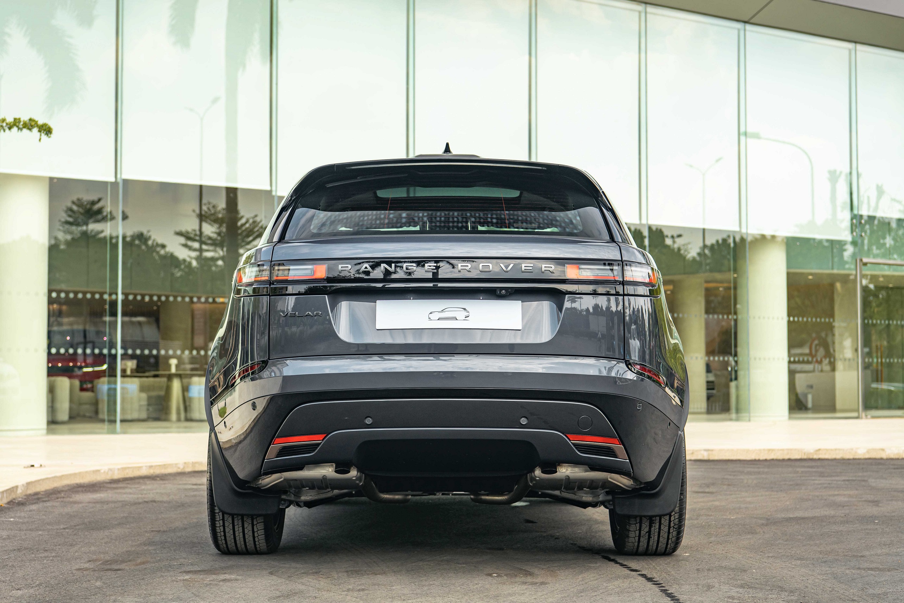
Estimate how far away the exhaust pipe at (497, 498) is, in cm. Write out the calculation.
Edges: (471, 501), (528, 480)
True span ≈ 22.9 cm
Span in the image = sqrt((528 - 471)^2 + (501 - 480)^2) = 61 px
Focal length ≈ 1630 px
Depth = focal length * true span / span in the image = 1630 * 22.9 / 61 = 611.9 cm
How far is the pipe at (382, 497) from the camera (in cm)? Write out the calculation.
Edges: (362, 482), (408, 502)
True span ≈ 18.9 cm
Span in the image = sqrt((408 - 362)^2 + (502 - 482)^2) = 50 px
Depth = focal length * true span / span in the image = 1630 * 18.9 / 50 = 616.1 cm
